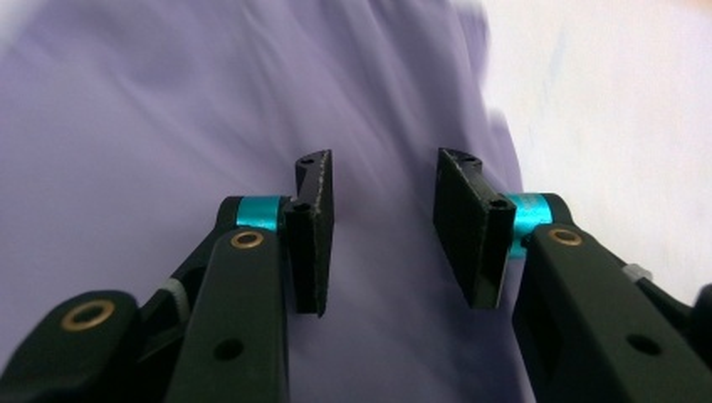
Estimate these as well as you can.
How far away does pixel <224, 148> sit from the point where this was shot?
11.4 cm
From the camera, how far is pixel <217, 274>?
6.4 cm
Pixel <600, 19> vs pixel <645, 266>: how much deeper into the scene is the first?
4.2 cm
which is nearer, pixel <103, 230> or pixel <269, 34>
pixel <103, 230>
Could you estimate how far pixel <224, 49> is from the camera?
13.3 cm
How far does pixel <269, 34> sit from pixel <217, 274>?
10.2 cm
